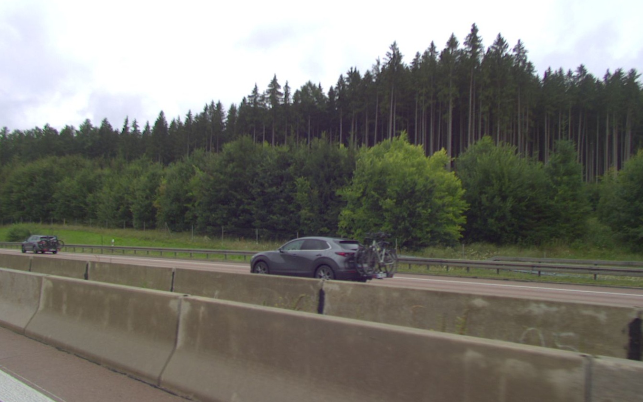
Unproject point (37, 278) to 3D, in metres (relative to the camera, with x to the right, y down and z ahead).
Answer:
(-7.45, 1.97, 12.14)

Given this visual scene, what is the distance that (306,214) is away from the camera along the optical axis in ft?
150

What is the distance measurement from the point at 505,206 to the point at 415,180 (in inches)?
382

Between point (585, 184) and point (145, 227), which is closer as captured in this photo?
point (585, 184)

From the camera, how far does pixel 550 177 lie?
44.0 metres

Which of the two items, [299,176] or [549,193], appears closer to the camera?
[549,193]

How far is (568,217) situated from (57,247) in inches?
1682

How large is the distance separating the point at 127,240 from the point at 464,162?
39311mm

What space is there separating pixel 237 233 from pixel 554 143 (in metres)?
33.0

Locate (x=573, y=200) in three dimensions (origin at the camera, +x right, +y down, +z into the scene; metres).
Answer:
(22.86, -0.04, 43.97)

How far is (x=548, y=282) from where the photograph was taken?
61.1ft

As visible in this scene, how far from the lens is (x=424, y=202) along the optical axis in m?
38.5

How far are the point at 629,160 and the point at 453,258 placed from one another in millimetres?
36434

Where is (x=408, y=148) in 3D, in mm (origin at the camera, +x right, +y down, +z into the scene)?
(7778, -4560, 43347)

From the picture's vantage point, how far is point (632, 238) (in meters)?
42.5

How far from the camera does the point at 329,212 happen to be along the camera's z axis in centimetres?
4611

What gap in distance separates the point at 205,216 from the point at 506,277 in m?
38.6

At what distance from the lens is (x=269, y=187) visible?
5016 cm

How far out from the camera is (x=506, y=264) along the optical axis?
20252mm

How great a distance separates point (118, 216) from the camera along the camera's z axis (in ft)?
227

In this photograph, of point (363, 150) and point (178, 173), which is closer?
point (363, 150)

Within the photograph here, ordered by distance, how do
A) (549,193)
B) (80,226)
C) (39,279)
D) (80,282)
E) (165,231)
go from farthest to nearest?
1. (80,226)
2. (165,231)
3. (549,193)
4. (39,279)
5. (80,282)

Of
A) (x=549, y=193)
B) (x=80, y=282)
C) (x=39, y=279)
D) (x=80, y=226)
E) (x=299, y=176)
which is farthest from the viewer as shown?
(x=80, y=226)
